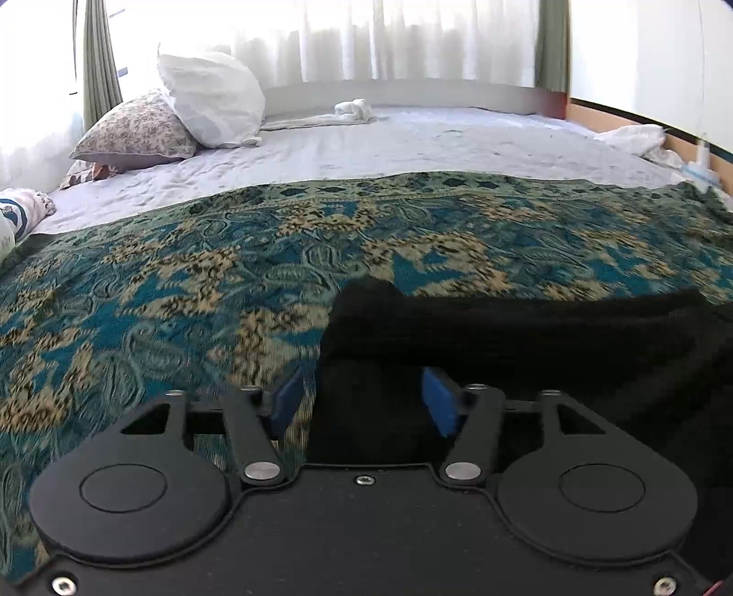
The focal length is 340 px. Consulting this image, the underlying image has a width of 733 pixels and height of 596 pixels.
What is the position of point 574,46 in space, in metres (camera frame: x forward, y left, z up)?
(1.106, -1.024, 1.194)

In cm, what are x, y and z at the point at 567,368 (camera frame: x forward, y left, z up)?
(15.9, -11.0, -4.1)

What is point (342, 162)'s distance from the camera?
1.975 feet

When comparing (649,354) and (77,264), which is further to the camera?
(77,264)

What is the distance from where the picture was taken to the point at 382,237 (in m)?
0.336

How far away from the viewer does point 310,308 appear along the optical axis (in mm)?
248

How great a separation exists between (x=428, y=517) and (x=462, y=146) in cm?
77.6

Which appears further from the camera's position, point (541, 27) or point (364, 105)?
point (541, 27)

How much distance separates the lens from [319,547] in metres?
0.043

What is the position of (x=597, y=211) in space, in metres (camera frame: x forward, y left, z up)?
(0.406, -0.340, 0.119)

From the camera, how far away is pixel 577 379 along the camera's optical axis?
0.508ft

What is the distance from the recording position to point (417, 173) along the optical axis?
47.6 centimetres

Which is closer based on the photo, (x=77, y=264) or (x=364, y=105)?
(x=77, y=264)

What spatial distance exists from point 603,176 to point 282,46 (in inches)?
54.79

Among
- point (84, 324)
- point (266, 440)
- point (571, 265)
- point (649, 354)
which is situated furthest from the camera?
point (571, 265)

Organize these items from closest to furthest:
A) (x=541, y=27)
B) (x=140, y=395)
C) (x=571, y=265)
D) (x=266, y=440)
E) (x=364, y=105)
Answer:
(x=266, y=440) < (x=140, y=395) < (x=571, y=265) < (x=364, y=105) < (x=541, y=27)

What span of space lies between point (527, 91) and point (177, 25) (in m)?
1.766

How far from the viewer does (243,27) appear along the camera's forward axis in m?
1.140

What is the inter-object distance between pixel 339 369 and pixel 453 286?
0.430 feet

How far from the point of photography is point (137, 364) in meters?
0.199

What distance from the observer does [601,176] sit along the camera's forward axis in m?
0.556

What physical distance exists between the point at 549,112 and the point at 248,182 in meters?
1.671

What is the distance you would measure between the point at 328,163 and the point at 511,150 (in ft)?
1.369
